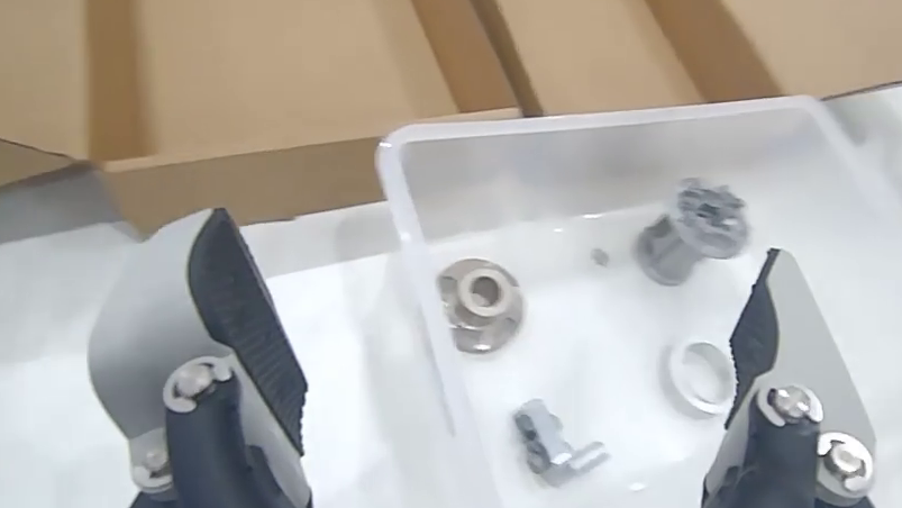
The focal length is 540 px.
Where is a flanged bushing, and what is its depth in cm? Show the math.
Location: (475, 298)
Endpoints: (469, 258), (497, 350)
Size in the image = sqrt((497 - 469)^2 + (350 - 258)^2) = 96 px
Physical size: about 5.6 cm
Distance = focal length * physical size / size in the image = 540 * 5.6 / 96 = 31.5 cm
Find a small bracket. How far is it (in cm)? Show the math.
Location: (555, 442)
Endpoints: (513, 420), (584, 471)
Size in the image = sqrt((584 - 513)^2 + (471 - 420)^2) = 87 px
Physical size: about 4.5 cm
Distance = focal length * physical size / size in the image = 540 * 4.5 / 87 = 27.9 cm
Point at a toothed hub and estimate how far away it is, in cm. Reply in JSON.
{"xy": [695, 229], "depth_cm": 31.7}
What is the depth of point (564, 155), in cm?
32.1
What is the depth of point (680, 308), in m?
0.360
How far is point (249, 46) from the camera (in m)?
0.375
